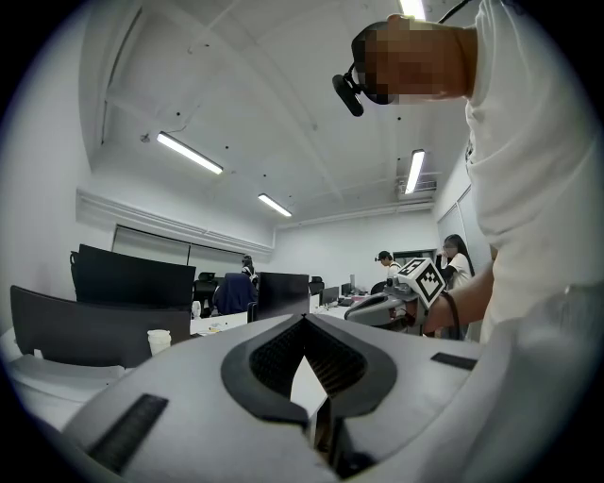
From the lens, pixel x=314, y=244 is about 4.33 m away.
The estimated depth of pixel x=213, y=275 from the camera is 2.45 m.
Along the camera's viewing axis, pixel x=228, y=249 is 4.09 m out.
